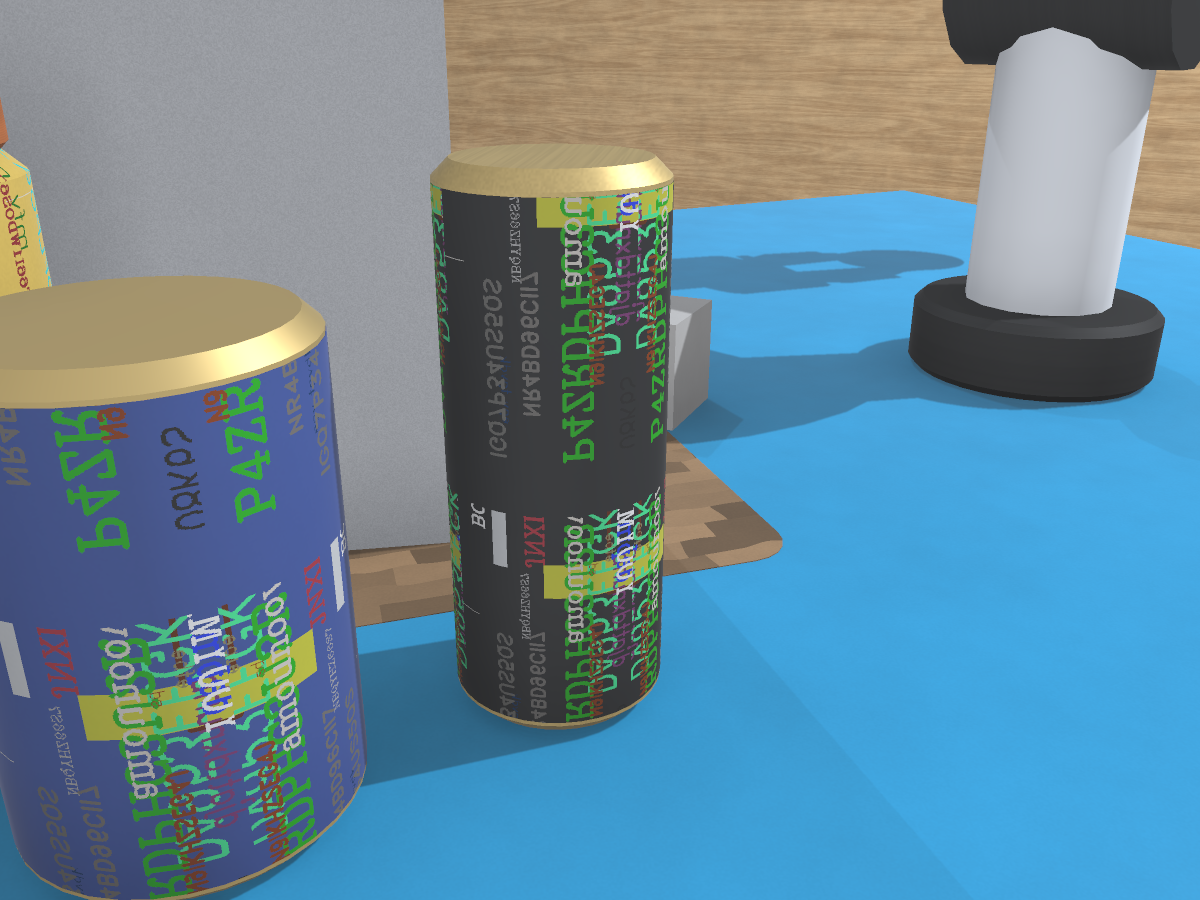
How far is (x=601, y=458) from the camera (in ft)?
0.76

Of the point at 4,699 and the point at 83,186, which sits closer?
the point at 4,699

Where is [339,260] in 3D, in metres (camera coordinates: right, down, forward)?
(-0.076, -0.056, 0.311)

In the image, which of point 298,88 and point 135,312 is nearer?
point 135,312

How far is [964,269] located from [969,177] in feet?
8.00

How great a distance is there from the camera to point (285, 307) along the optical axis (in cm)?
20.3

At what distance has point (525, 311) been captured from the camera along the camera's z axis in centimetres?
21.6

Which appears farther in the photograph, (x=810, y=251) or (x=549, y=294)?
(x=810, y=251)

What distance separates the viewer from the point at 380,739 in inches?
10.09

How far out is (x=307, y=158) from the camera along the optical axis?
29.9 cm

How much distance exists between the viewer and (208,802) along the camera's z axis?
0.20 meters

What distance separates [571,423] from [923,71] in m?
3.02

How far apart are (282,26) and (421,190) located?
0.184 ft

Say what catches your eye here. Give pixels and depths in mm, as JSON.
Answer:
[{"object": "can", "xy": [555, 422], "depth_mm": 225}]

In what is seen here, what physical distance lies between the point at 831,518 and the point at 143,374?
0.26 meters

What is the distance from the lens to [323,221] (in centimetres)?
30.6

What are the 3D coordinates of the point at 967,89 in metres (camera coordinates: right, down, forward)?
(1.000, -0.981, 2.884)

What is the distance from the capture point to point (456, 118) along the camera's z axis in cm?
360.6
